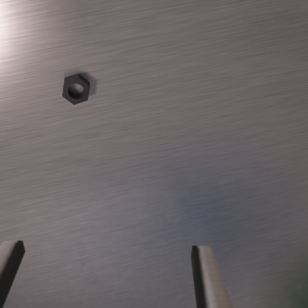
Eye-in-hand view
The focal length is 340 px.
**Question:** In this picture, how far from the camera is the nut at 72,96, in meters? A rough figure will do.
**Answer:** About 0.35 meters from the camera.

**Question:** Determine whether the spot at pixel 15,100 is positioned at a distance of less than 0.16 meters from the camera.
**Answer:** no

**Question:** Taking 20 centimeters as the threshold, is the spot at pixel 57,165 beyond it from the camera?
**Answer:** yes

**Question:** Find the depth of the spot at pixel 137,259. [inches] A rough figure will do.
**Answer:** It's 20 inches away.

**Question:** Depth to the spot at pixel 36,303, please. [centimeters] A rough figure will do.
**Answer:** It's roughly 52 centimeters from the lens.

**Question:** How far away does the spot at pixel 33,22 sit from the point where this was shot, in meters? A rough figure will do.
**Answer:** Roughly 0.31 meters from the viewpoint.

